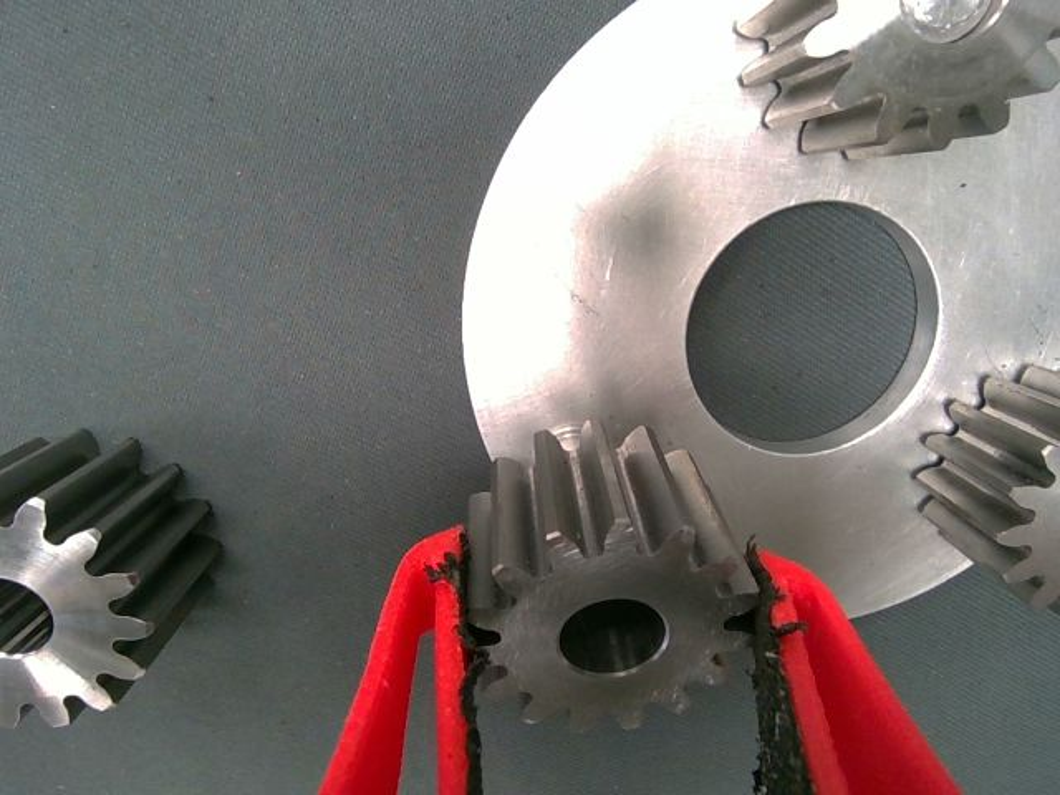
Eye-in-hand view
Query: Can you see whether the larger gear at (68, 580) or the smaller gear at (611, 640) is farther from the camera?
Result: larger gear
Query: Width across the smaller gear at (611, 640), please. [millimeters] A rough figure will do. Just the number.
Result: 38
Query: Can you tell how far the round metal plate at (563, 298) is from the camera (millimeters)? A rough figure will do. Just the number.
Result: 126
